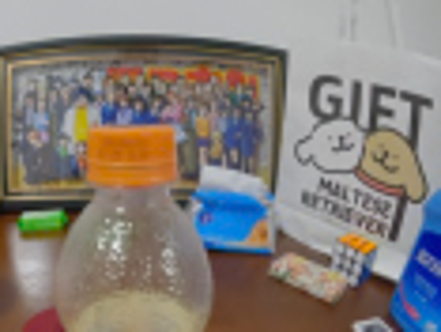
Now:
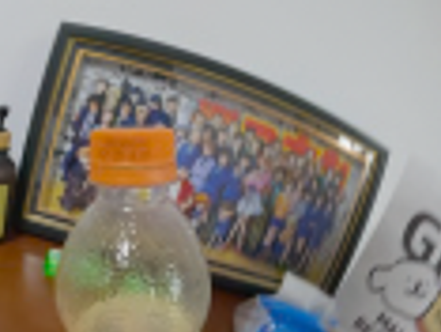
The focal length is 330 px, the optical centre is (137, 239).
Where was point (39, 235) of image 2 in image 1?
[15, 211]
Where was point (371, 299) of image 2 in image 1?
[306, 171]
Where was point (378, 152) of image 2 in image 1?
[279, 57]
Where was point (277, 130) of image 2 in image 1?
[177, 69]
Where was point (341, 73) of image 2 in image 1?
[223, 8]
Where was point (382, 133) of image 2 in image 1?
[283, 43]
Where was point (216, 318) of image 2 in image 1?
hidden
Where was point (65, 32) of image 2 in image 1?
out of view
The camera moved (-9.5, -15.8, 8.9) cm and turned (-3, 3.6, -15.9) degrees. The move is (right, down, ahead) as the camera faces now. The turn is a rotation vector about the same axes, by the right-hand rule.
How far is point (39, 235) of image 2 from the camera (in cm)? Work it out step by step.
Same point in image 1: (15, 211)
Lens distortion: too large to triangulate
Estimated depth ≈ 54.1 cm
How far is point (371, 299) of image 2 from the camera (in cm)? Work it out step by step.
Same point in image 1: (306, 171)
Lens distortion: too large to triangulate
Estimated depth ≈ 42.0 cm
